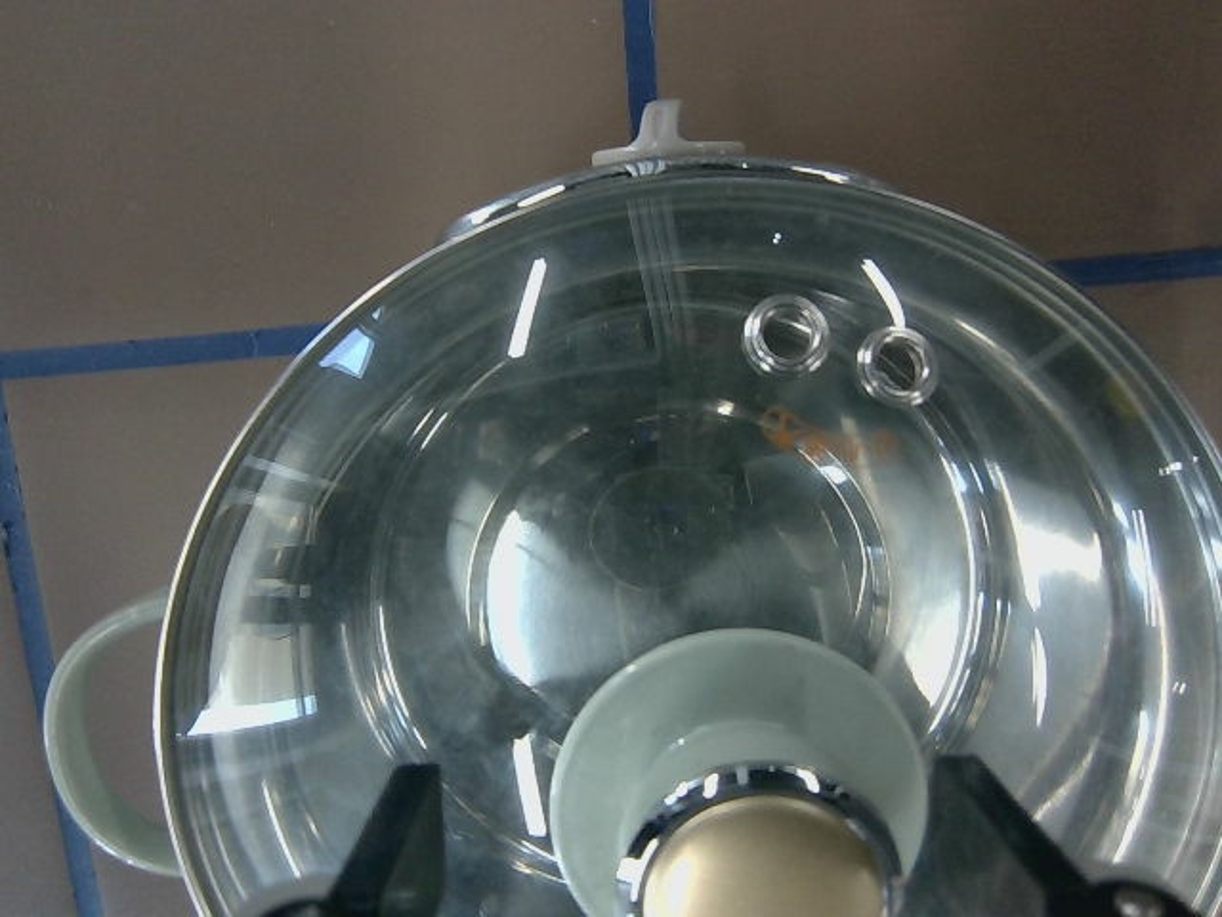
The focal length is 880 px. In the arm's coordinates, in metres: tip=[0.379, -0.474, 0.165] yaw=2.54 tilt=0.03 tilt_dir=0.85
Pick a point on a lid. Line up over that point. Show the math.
Lid: pixel (575, 524)
Spot straight below the gripper: (682, 784)
Error right in the picture: about -0.025 m
Error up in the picture: about 0.025 m
Picture right, in the arm's axes = (cos(yaw), sin(yaw)) = (cos(2.54), sin(2.54)) = (-0.824, 0.566)
Picture up, in the arm's axes = (-sin(yaw), cos(yaw)) = (-0.566, -0.824)
Move = error right * picture right + error up * picture up = -0.025 * (-0.824, 0.566) + 0.025 * (-0.566, -0.824) = (0.006, -0.035) m
Goal = tip + move = (0.379, -0.474) + (0.006, -0.035) = (0.385, -0.509) m
Distance to move = sqrt(0.006^2 + (-0.035)^2) = 0.036 m
Lined up before moving (within 0.02 m)? 0.036 >= 0.02, so no
